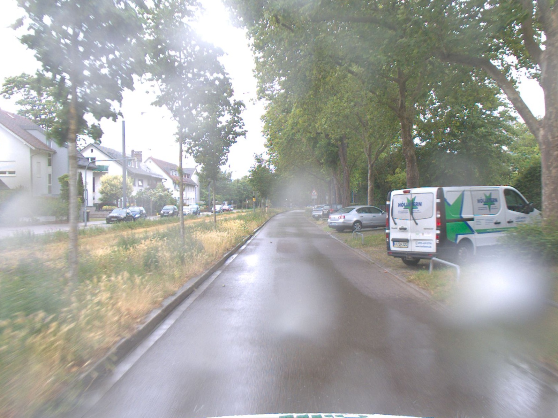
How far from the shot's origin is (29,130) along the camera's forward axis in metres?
59.2

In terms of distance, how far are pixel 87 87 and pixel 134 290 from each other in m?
2.74

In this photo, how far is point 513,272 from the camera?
35.4 feet

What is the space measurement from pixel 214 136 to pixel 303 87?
5.34 meters

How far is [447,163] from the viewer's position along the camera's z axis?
32.0 meters

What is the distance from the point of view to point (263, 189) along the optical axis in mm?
64564

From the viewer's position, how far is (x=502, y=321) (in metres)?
7.16

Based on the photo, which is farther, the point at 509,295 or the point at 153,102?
the point at 153,102

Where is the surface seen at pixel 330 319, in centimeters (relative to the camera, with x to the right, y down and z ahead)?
(72, 148, 787)

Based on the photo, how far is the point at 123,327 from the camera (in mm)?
6288

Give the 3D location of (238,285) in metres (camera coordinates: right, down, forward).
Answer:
(-0.79, 1.42, 11.06)

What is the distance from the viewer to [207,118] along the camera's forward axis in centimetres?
2124

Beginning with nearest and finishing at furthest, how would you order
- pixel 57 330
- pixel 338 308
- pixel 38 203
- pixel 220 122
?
1. pixel 57 330
2. pixel 338 308
3. pixel 220 122
4. pixel 38 203

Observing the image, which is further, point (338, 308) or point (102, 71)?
point (338, 308)

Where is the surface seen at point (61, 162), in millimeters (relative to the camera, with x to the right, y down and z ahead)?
(-22836, -4663, 59650)

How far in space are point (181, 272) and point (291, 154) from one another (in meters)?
50.9

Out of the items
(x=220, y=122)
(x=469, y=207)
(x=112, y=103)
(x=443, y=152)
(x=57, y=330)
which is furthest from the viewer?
(x=443, y=152)

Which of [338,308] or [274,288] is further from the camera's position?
[274,288]

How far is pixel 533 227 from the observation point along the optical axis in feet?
39.7

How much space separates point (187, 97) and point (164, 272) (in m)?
4.98

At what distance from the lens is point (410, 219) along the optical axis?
1385cm

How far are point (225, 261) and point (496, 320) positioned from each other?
29.7 feet

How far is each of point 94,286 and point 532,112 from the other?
10170mm
